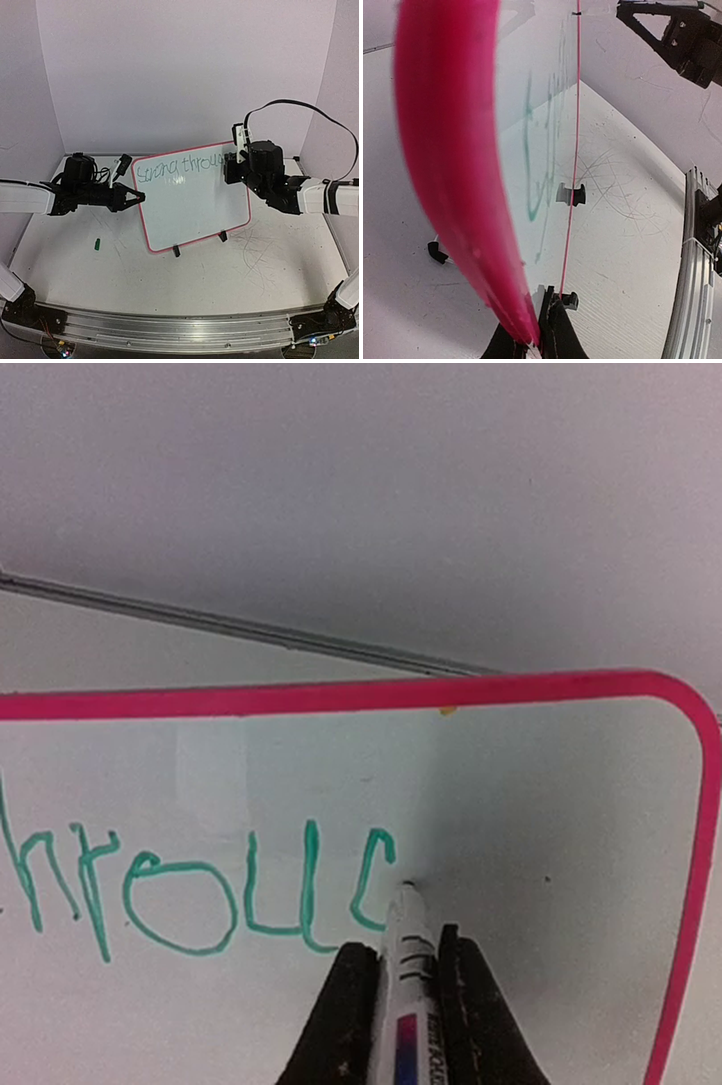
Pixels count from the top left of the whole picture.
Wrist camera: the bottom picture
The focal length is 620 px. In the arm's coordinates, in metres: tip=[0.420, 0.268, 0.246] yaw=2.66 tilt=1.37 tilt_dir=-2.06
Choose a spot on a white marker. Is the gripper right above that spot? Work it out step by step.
White marker: pixel (411, 980)
Spot straight below the gripper: (417, 967)
Error right in the image ≈ -0.001 m
Error up in the image ≈ -0.009 m
Image right, in the arm's axes = (cos(yaw), sin(yaw)) = (cos(2.66), sin(2.66)) = (-0.886, 0.463)
Image up, in the arm's axes = (-sin(yaw), cos(yaw)) = (-0.463, -0.886)
Move = error right × image right + error up × image up = -0.001 × (-0.886, 0.463) + (-0.009) × (-0.463, -0.886) = (0.005, 0.008) m
New position = tip + move = (0.420, 0.268) + (0.005, 0.008) = (0.425, 0.276) m
Length of the move = √(0.005² + 0.008²) = 0.009 m
Lined up (within 0.02 m)? 0.009 < 0.02, so yes
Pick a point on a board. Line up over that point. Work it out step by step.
Board: pixel (562, 818)
Spot straight below the gripper: (417, 967)
Error right in the image ≈ 0.037 m
Error up in the image ≈ 0.046 m
Image right, in the arm's axes = (cos(yaw), sin(yaw)) = (cos(2.66), sin(2.66)) = (-0.886, 0.463)
Image up, in the arm's axes = (-sin(yaw), cos(yaw)) = (-0.463, -0.886)
Move = error right × image right + error up × image up = 0.037 × (-0.886, 0.463) + 0.046 × (-0.463, -0.886) = (-0.054, -0.024) m
New position = tip + move = (0.420, 0.268) + (-0.054, -0.024) = (0.366, 0.244) m
Length of the move = √((-0.054)² + (-0.024)²) = 0.059 m
Lined up to begin with (within 0.02 m)? 0.059 ≥ 0.02, so no
